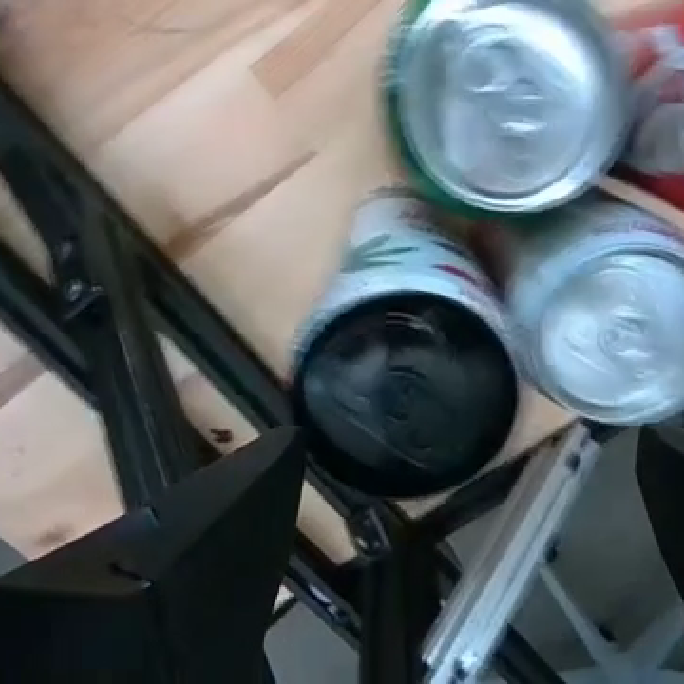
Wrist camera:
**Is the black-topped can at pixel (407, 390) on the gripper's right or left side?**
Left

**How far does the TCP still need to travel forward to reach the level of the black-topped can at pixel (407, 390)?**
About 3.4 cm

